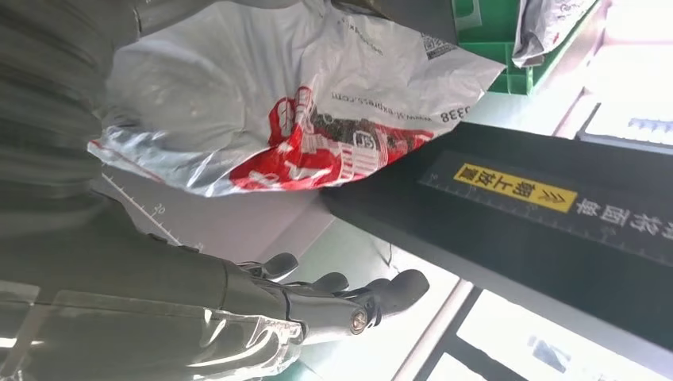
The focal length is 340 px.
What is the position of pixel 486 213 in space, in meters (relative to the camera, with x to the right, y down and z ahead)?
(0.121, 0.015, 0.273)

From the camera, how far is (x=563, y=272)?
0.720 feet

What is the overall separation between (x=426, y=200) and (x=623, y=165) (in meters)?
0.15

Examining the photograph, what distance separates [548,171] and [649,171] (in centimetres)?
6.3

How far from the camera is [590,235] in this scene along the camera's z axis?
0.753 feet

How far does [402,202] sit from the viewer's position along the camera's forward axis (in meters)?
0.31

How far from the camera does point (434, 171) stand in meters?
0.33

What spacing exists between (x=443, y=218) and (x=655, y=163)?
156mm

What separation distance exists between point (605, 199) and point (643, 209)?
0.02 metres

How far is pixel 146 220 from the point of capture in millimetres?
250

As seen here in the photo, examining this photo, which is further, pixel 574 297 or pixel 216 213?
pixel 216 213

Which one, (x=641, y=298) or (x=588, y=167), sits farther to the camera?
(x=588, y=167)

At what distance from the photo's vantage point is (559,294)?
212mm

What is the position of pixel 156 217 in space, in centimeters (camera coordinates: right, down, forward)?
(-13.3, 1.7, 25.4)

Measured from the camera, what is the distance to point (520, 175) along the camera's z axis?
0.29m

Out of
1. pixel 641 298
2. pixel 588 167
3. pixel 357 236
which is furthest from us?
pixel 357 236

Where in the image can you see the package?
(278,104)

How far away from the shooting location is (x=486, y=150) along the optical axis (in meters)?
0.32
